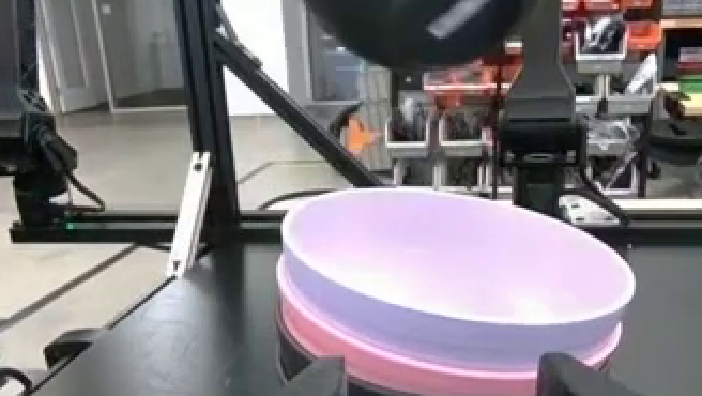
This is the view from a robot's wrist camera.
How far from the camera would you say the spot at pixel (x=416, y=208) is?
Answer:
35.9 centimetres
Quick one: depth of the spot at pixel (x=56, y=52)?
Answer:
519.5 centimetres
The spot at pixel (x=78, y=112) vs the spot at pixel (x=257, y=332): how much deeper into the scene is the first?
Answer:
477.8 centimetres
